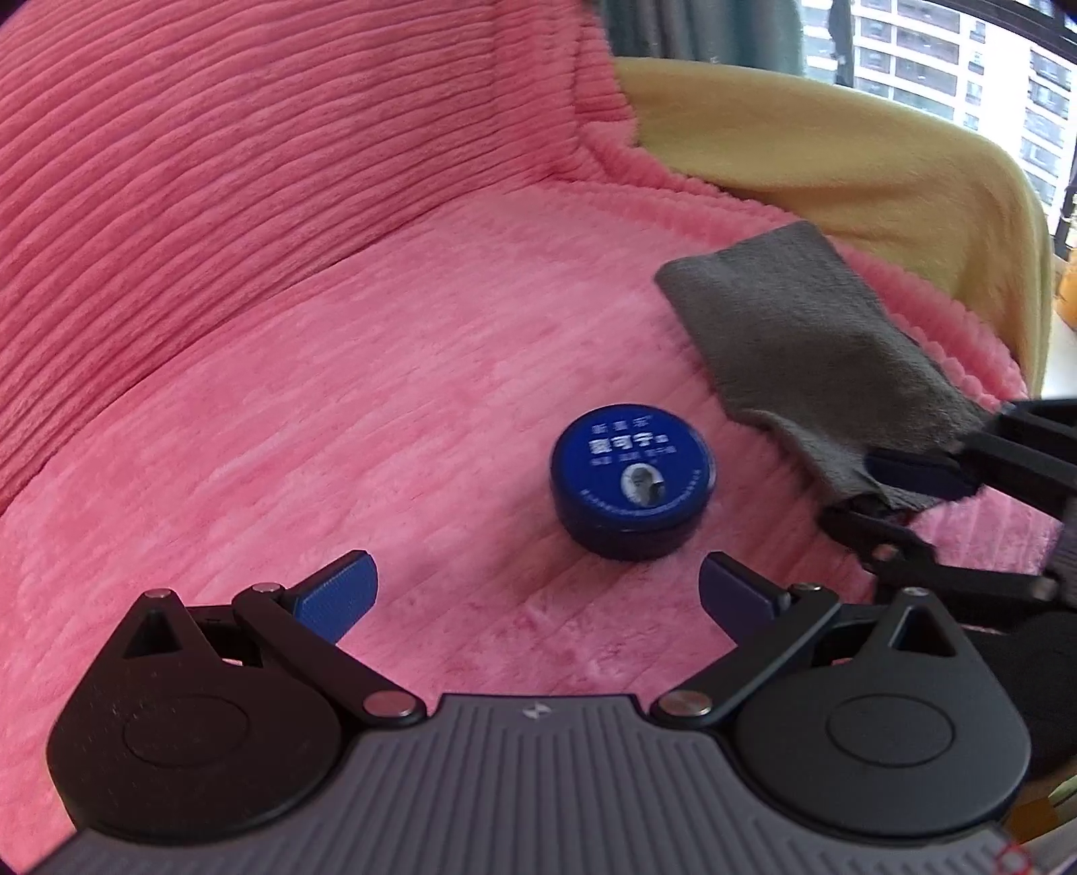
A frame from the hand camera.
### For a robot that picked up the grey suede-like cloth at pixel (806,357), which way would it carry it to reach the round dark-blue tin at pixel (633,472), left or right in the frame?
left

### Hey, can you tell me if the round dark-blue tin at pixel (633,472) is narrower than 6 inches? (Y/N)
Y

